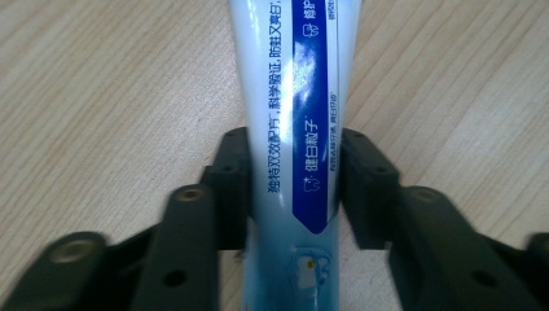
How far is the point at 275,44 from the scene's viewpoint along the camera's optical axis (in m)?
0.078

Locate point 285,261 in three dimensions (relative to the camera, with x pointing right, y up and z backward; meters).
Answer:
(0.003, -0.030, -0.079)

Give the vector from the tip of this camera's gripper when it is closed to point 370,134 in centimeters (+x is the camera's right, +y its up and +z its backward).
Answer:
(3.1, 1.1, -0.7)

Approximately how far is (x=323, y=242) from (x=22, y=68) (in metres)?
0.133

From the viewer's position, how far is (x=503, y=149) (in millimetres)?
121

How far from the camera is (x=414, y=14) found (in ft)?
0.385

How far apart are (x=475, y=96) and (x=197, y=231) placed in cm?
12.6

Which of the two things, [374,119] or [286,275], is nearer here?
[286,275]

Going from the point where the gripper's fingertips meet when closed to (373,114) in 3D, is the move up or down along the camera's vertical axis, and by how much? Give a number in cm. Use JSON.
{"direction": "up", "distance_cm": 1.9}

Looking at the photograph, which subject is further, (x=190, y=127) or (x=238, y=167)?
(x=190, y=127)

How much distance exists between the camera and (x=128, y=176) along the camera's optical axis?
0.379ft

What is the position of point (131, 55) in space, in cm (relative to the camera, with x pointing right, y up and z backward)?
(-5.8, 4.1, -11.3)

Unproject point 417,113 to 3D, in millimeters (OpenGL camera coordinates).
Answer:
(61, 18, -119)

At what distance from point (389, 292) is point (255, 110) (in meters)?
0.101

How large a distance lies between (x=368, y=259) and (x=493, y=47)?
0.106 meters

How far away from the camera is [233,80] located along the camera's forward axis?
0.379 ft

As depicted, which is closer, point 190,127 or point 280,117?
point 280,117

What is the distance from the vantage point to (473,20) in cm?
11.8

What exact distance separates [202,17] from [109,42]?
39mm

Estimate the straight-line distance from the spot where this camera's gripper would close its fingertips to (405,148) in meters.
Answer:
0.047

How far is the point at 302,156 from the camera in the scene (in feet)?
0.256

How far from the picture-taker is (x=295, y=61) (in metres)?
0.078

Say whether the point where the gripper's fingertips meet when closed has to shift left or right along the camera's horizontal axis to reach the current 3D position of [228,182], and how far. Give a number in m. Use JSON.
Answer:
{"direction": "left", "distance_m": 0.022}

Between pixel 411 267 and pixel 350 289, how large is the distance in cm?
6.9

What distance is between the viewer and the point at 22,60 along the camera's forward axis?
0.367 ft
